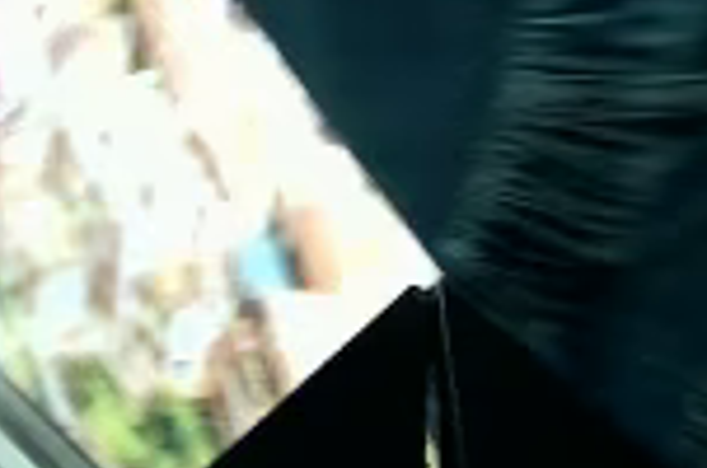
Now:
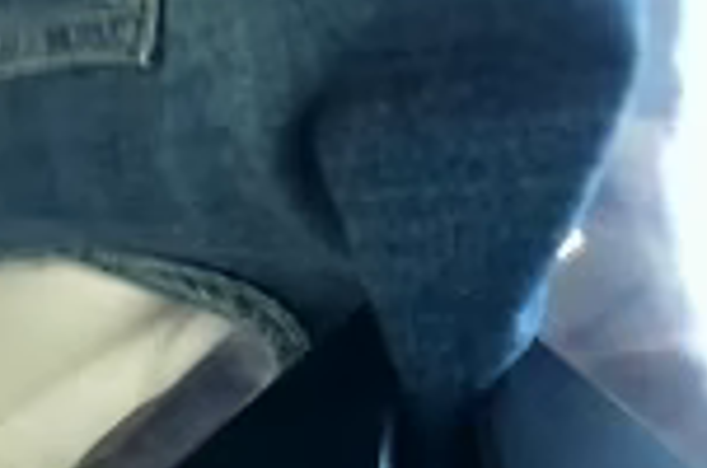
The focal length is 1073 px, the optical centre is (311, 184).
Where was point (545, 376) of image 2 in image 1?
on the gripper
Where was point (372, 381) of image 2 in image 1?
on the gripper
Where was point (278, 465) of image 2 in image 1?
on the gripper
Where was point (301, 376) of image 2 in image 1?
on the gripper
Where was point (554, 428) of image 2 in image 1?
on the gripper
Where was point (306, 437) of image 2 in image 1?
on the gripper
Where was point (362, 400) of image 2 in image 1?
on the gripper
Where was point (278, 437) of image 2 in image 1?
on the gripper
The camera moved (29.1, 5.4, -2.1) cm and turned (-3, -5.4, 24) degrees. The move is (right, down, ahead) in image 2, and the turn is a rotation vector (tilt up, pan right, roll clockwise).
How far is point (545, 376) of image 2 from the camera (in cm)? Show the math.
In image 1: it moves with the camera, so can't triangulate
Depth by eye ~ 12.8 cm
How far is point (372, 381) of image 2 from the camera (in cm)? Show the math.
In image 1: it moves with the camera, so can't triangulate
Depth by eye ~ 12.8 cm
